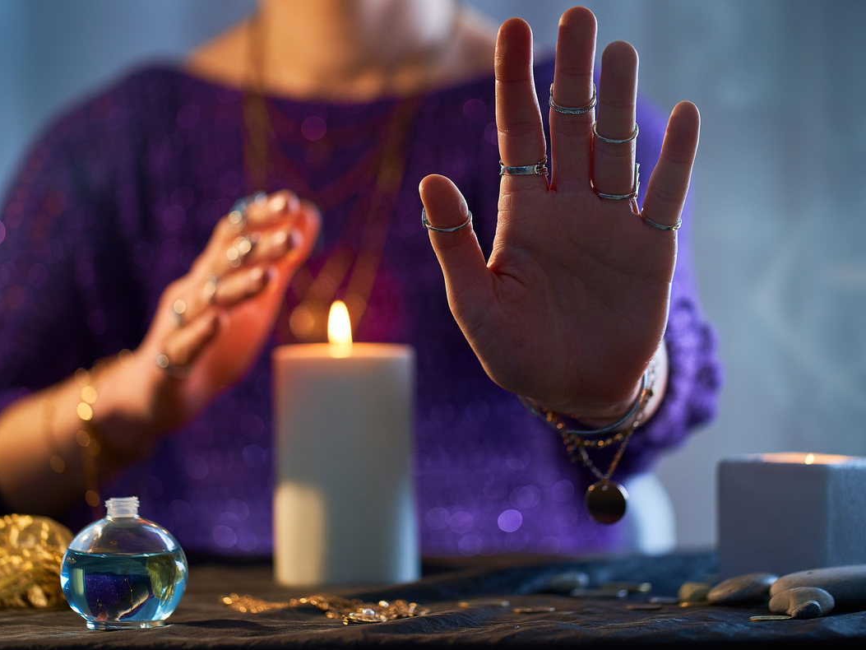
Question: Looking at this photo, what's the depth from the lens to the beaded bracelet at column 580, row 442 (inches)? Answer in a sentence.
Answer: The beaded bracelet at column 580, row 442 is at a depth of 28.6 in.

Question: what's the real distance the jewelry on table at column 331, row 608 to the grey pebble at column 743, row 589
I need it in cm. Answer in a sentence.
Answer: distance from the jewelry on table at column 331, row 608 to the grey pebble at column 743, row 589 is roughly 18.6 cm

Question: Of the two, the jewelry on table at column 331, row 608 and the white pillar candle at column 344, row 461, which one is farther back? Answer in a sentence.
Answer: Of the jewelry on table at column 331, row 608 and the white pillar candle at column 344, row 461, the one farther from the camera is the white pillar candle.

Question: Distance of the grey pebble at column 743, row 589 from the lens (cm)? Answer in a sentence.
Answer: Relative to the camera, the grey pebble at column 743, row 589 sits at a depth of 61.8 cm.

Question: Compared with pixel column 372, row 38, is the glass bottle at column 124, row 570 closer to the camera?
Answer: yes

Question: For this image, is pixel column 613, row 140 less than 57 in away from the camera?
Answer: yes

